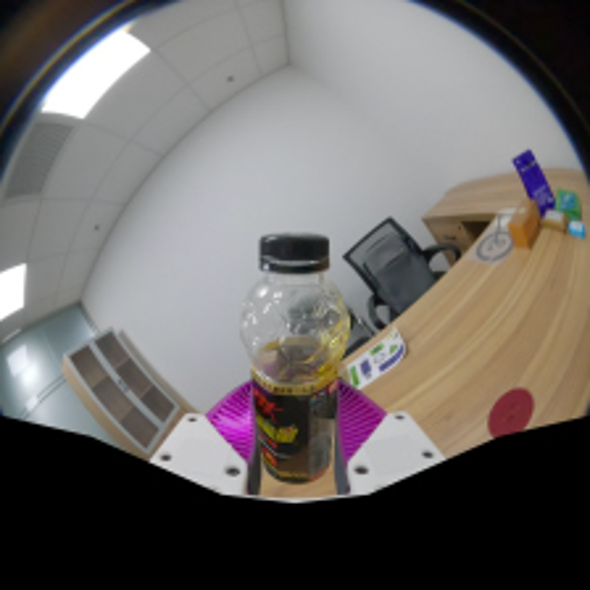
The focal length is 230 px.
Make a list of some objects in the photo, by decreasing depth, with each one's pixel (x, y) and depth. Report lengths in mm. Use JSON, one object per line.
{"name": "black office chair", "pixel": [388, 259], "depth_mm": 1225}
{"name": "wooden cabinet", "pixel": [443, 230], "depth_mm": 1148}
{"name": "white green packet", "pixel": [391, 348], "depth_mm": 581}

